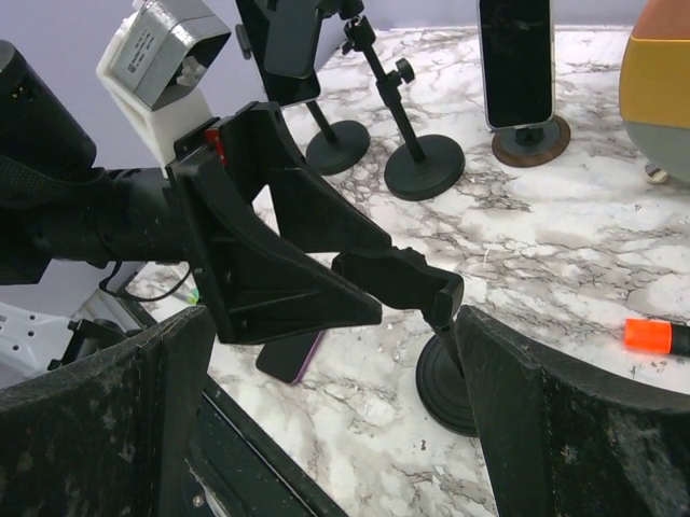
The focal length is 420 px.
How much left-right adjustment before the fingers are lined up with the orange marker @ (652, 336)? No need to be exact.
26 cm right
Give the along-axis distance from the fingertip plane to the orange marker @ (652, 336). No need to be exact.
about 10 cm
